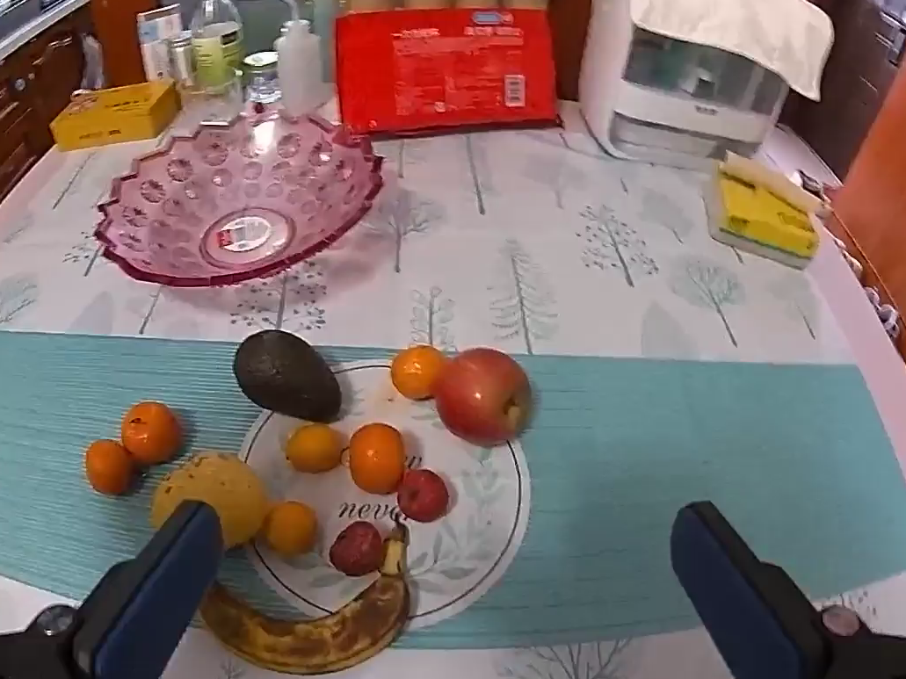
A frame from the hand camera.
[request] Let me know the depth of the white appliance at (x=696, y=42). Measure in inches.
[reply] 19.0 inches or so.
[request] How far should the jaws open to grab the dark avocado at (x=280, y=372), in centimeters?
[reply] Best guess: 5.3 centimeters.
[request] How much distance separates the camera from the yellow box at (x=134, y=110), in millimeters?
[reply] Roughly 589 millimeters from the viewpoint.
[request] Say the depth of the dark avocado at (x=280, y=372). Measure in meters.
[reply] Estimated at 0.349 meters.
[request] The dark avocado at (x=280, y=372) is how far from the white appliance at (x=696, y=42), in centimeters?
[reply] Just about 54.5 centimeters.
